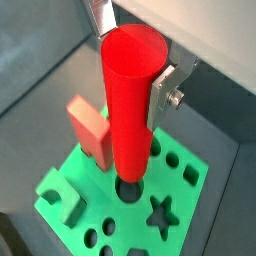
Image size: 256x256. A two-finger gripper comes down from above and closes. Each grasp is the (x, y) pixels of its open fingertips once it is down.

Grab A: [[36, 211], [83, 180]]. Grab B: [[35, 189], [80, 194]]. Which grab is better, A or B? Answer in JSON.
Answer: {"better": "A", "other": "finger_hits_object"}

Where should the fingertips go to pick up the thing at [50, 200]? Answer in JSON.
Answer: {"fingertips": [[37, 197], [92, 194]]}

